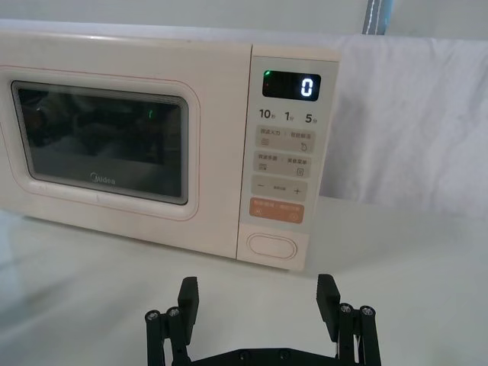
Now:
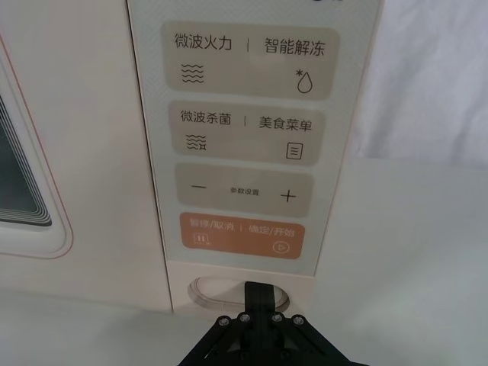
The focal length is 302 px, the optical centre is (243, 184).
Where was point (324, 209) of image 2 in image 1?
[312, 198]
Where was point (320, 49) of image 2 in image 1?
[309, 136]
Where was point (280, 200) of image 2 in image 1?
[293, 193]
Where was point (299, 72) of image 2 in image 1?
[302, 143]
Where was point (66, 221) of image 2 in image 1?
[196, 201]
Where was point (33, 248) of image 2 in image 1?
[174, 215]
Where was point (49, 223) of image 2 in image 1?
[185, 203]
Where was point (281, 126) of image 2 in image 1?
[295, 162]
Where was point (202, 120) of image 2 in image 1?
[266, 158]
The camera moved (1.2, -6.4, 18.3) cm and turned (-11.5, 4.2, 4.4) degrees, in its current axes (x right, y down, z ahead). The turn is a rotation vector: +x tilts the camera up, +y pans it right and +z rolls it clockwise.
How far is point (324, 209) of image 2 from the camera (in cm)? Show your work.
Same point in image 1: (312, 198)
Lens distortion: small
Corrected for the turn = (312, 198) rotated by (11.5, -4.2, -4.4) degrees = (288, 133)
Shift in y = 133 - 209 = -76 px
Pixels from centre = 133 - 184 = -51 px
Depth = (focal length × move down - pixels from centre × move ahead) / shift = (302 × (-6.4) - (-51) × 18.3) / (-76) = (-1932.8 - (-933.3)) / (-76) = -999.5 / (-76) = 13.2 cm
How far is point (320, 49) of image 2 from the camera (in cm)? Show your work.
Same point in image 1: (309, 136)
Lens distortion: small
Corrected for the turn = (309, 136) rotated by (11.5, -4.2, -4.4) degrees = (283, 68)
Shift in x = 283 - 320 = -37 px
Pixels from centre = 283 - 243 = 40 px
Depth = (focal length × move right - pixels from centre × move ahead) / shift = (302 × 1.2 - 40 × 18.3) / (-37) = (362.4 - 732) / (-37) = -369.6 / (-37) = 10.0 cm
